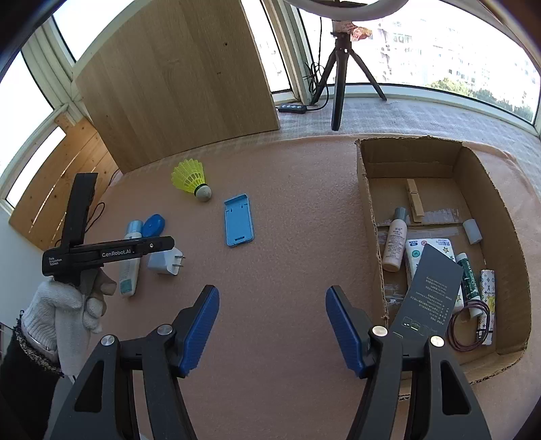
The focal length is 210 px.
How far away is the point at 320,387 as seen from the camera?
0.506 ft

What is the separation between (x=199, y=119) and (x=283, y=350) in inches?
17.96

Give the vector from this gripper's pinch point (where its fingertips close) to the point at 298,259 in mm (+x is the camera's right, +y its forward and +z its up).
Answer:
(29, 102, 9)

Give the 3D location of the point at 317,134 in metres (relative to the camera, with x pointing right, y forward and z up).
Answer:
(0.083, 0.344, 0.183)

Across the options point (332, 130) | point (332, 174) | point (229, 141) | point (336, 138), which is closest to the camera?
point (332, 174)

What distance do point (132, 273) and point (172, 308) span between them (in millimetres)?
101

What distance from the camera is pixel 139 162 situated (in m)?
0.513

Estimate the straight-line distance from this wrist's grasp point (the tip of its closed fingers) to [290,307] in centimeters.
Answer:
8.8

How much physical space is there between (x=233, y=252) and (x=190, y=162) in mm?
186

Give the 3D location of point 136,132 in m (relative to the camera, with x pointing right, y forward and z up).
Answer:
(-0.366, 0.428, 0.277)

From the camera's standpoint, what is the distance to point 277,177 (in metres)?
0.309

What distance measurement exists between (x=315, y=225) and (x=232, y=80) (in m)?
0.318

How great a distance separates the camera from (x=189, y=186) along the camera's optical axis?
321mm

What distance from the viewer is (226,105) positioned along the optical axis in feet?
1.179

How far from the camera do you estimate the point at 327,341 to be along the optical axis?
0.581 ft

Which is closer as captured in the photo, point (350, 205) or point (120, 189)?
point (350, 205)

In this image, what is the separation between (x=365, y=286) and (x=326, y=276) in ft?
0.140

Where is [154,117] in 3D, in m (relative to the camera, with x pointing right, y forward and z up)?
(-0.287, 0.391, 0.287)

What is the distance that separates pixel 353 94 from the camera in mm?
388

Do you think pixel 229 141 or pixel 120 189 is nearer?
pixel 229 141

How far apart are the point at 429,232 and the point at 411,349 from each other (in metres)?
0.185

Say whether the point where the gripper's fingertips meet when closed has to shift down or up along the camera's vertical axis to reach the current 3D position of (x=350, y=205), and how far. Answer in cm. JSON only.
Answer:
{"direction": "up", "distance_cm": 7.3}

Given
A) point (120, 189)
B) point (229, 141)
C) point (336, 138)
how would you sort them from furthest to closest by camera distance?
point (120, 189)
point (229, 141)
point (336, 138)

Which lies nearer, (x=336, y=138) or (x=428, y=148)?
(x=428, y=148)

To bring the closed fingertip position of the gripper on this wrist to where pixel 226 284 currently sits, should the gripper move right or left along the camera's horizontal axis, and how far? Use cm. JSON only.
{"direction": "left", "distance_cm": 5.5}

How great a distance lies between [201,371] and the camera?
191 millimetres

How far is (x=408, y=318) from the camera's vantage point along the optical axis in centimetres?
13.2
